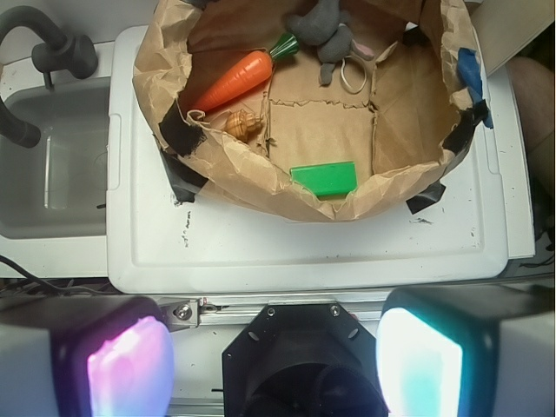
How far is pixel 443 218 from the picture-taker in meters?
0.281

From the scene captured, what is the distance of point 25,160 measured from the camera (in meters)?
0.315

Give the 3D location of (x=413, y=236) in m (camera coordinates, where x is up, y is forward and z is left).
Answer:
(-0.024, 0.281, -0.149)

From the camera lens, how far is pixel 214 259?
0.285 metres

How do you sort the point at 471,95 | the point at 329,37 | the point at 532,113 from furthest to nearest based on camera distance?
the point at 532,113, the point at 329,37, the point at 471,95

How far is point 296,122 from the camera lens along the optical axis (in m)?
0.288

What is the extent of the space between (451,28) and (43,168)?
420mm

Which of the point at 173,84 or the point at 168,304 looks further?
the point at 168,304

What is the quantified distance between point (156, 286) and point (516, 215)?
1.249 feet

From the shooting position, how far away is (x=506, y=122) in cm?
29.0

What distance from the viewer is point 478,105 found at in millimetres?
169

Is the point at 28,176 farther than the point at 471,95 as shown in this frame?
Yes

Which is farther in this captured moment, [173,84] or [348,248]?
[348,248]

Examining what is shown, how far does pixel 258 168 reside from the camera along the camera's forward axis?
16.8cm

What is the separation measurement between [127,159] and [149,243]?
9.2cm

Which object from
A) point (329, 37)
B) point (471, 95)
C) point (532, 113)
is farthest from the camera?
point (532, 113)

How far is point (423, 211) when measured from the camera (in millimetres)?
283

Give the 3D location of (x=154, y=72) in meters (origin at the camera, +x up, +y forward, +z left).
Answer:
(0.101, 0.201, 0.079)

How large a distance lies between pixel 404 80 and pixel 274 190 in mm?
222

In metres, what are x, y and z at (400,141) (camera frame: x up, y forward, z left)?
(0.072, 0.284, -0.138)

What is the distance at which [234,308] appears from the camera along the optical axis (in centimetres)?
28.1

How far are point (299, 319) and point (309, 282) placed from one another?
0.119ft

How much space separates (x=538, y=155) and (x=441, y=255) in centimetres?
36.3
